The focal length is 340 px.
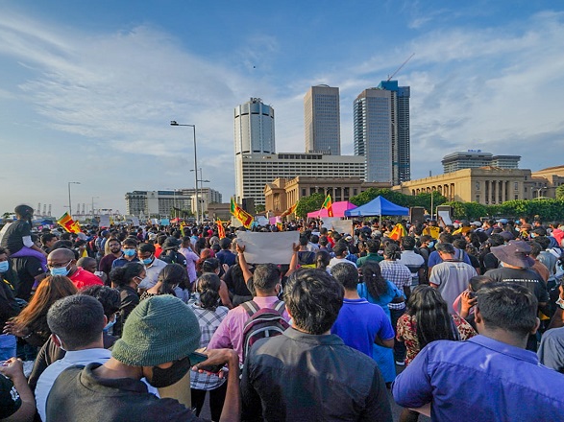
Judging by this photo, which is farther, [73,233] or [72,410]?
[73,233]

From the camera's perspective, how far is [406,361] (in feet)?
10.8

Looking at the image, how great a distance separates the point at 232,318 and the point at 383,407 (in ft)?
4.39

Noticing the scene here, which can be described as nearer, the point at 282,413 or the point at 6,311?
the point at 282,413

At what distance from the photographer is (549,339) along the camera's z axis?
7.91 ft

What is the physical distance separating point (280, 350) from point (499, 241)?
6.43 m

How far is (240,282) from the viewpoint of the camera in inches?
205

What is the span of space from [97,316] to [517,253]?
4.64 metres

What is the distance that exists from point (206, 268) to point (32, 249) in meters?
3.16

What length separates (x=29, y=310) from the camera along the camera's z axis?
9.42ft

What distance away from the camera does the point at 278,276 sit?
119 inches

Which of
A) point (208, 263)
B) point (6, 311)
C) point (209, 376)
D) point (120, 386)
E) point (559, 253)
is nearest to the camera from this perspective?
point (120, 386)

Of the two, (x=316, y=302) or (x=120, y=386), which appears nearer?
(x=120, y=386)

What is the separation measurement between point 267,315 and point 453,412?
4.29 feet

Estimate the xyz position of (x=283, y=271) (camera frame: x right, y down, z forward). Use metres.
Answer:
(0.04, 1.19, 6.50)

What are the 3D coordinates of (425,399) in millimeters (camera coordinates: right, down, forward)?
(779, 1028, 1814)

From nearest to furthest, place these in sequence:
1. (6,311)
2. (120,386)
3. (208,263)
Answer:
(120,386)
(6,311)
(208,263)

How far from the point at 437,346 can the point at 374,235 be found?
9.10 meters

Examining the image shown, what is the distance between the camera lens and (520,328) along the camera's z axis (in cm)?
169

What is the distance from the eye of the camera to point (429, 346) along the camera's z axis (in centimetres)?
179

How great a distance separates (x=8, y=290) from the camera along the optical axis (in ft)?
12.1

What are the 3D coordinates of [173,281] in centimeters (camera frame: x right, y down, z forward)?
(-120, 79, 374)

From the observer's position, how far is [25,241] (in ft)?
19.2
